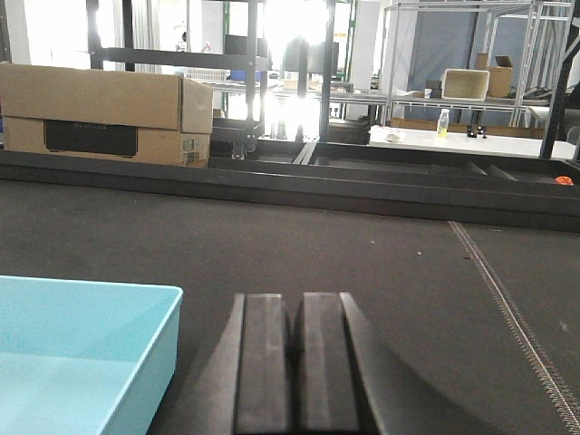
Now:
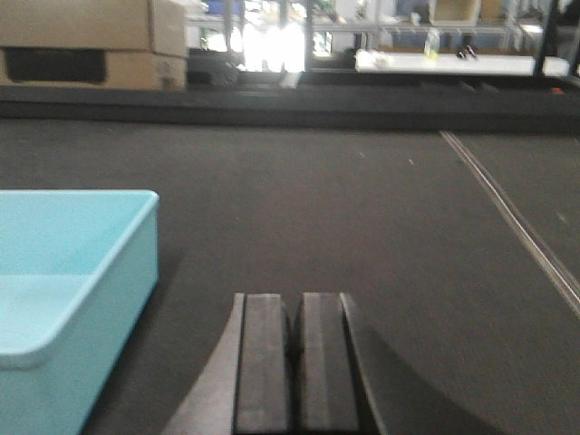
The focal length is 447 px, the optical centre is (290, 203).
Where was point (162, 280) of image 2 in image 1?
[180, 371]
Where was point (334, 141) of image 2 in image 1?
[347, 226]
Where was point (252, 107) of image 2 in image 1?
[270, 186]
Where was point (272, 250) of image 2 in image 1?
hidden
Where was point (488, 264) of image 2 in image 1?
[491, 374]
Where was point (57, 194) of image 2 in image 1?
[93, 286]
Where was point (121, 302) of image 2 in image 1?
[145, 401]
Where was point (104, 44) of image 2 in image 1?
[137, 123]
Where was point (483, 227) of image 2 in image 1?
[487, 332]
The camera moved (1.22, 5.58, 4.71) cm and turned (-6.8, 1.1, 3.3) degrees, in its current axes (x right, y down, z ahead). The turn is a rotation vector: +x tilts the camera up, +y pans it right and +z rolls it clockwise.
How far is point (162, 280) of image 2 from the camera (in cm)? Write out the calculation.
Match in image 1: (180, 371)
Lens distortion: small
Corrected for the turn = (180, 371) rotated by (6.8, -1.1, -3.3) degrees = (183, 319)
Parallax in y = 319 − 280 = 39 px
Pixels from centre = 319 − 203 = 116 px
Depth = (focal length × move down − pixels from centre × move ahead) ÷ parallax = (447 × 5.58 − 116 × 4.71) ÷ 39 = (2494.26 − 546.36) ÷ 39 = 1947.9 ÷ 39 = 49.9 cm
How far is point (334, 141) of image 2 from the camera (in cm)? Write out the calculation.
Match in image 1: (347, 226)
Lens distortion: small
Corrected for the turn = (347, 226) rotated by (6.8, -1.1, -3.3) degrees = (338, 170)
Parallax in y = 170 − 141 = 29 px
Pixels from centre = 170 − 203 = -33 px
Depth = (focal length × move down − pixels from centre × move ahead) ÷ parallax = (447 × 5.58 − (-33) × 4.71) ÷ 29 = (2494.26 − (-155.43)) ÷ 29 = 2649.69 ÷ 29 = 91.4 cm
